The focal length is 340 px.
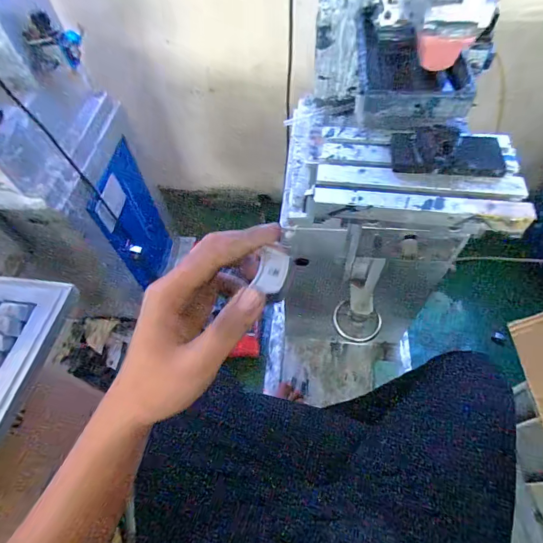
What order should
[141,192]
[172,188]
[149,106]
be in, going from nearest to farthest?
[141,192] → [149,106] → [172,188]

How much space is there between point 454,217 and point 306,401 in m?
0.776

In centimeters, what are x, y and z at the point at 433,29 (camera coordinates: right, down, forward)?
(16.0, -23.9, 33.9)

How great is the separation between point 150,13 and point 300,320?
1.006 m

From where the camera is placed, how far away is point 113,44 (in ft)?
3.354

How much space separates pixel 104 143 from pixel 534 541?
1151mm

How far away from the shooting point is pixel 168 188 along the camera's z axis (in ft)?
4.481

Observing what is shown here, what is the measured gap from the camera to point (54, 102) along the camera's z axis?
681 millimetres

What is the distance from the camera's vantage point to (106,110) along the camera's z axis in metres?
0.791

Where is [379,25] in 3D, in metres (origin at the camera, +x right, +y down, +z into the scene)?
(0.135, -0.309, 0.430)

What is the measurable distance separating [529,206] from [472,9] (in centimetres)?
19.1

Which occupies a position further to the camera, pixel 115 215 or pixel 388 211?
pixel 115 215

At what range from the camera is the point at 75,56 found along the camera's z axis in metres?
0.661

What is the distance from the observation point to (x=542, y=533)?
1.953ft

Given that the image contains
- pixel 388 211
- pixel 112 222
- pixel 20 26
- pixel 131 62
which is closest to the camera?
pixel 388 211

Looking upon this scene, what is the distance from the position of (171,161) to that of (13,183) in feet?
2.522

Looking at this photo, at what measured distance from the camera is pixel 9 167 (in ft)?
1.966

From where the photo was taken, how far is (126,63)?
106.7 cm

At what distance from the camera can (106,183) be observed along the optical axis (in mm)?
790

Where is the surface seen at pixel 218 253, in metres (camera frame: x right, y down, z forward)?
(-0.035, -0.012, 0.222)

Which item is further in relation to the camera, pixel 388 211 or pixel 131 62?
pixel 131 62

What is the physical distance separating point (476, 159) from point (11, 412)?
1.991 feet
